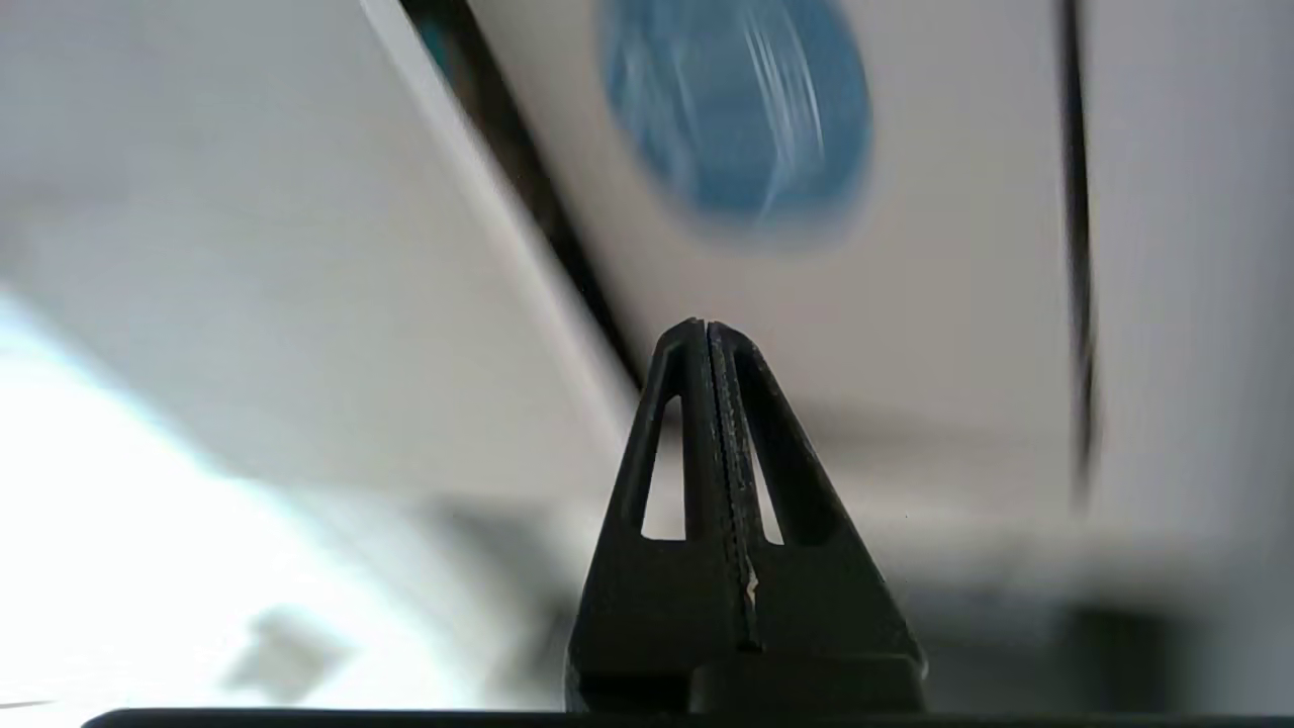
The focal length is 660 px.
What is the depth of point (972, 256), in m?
0.20
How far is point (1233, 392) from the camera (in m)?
0.19
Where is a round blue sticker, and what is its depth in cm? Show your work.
Position in the image: (738, 112)
Opposite edges: (615, 115), (871, 115)
Apparent size = 871 − 615 = 256 px
Physical size ≈ 8.2 cm
Depth = focal length × physical size ÷ apparent size = 660 × 8.2 ÷ 256 = 21.1 cm
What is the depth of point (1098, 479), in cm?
23.5
